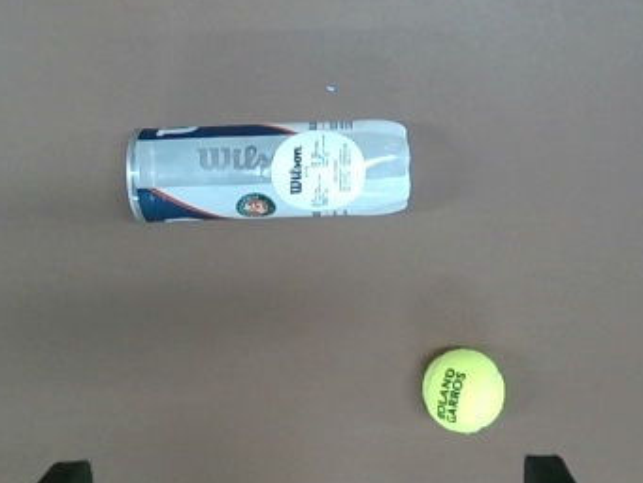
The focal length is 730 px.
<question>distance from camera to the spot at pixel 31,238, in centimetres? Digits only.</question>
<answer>63.4</answer>
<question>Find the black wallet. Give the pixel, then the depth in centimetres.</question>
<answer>Not in frame</answer>
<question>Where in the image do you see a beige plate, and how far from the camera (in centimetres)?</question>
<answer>No beige plate in view</answer>
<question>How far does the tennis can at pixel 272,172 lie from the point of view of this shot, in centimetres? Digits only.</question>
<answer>54.0</answer>
